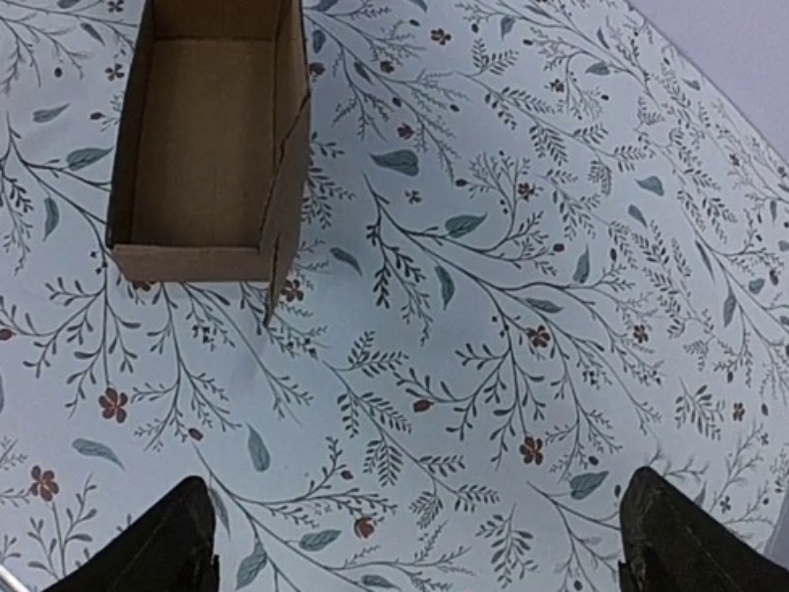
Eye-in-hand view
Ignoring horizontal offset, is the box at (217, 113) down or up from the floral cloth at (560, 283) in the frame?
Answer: Up
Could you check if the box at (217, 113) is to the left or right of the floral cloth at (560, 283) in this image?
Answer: Left
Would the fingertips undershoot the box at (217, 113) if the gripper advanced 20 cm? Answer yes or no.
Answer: Yes
